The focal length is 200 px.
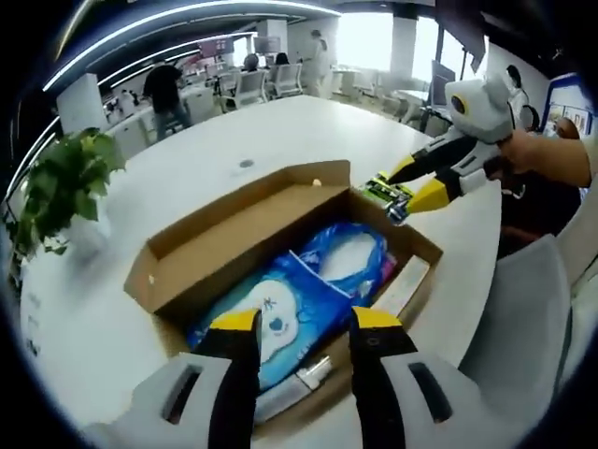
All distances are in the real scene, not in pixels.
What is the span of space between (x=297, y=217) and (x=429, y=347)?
25.0 centimetres

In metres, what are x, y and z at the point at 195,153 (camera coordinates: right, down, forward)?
(-0.361, -0.226, 0.546)

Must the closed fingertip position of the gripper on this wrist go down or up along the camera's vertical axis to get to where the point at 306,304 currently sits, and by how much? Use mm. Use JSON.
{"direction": "down", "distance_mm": 39}

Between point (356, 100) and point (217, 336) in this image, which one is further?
point (356, 100)

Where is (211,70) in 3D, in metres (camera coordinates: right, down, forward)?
(-1.519, -2.450, 2.195)

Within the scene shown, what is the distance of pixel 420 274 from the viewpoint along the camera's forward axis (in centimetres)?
19.7

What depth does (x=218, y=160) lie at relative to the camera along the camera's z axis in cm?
50.2

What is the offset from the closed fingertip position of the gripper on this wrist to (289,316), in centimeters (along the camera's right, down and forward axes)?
(-1.5, 4.9, 7.0)

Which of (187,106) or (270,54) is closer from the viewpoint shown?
(187,106)

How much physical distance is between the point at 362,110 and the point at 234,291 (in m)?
0.953

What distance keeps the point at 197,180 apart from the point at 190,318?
369 mm

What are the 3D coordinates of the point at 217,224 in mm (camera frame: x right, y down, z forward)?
(-151, 2, 312)

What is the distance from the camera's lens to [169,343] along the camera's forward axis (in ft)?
0.417

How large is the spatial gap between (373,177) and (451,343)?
0.378 metres

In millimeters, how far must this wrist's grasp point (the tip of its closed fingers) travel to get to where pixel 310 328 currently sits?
89

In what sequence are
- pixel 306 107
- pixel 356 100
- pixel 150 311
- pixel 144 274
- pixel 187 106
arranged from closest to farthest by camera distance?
pixel 150 311 → pixel 144 274 → pixel 306 107 → pixel 187 106 → pixel 356 100

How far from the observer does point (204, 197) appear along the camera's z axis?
392mm

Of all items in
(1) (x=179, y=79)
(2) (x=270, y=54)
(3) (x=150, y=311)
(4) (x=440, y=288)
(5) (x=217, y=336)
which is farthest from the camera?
(2) (x=270, y=54)

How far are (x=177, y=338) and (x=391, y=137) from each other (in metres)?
0.768

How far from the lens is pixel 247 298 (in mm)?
204

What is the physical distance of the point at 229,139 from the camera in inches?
23.43

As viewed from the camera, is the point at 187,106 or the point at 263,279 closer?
the point at 263,279

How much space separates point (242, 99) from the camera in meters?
2.089

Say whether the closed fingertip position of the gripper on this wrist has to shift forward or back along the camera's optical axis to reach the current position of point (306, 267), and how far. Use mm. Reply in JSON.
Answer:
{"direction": "forward", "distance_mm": 92}

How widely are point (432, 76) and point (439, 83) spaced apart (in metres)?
0.071

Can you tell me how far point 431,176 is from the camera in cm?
45.1

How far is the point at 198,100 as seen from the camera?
213.6 centimetres
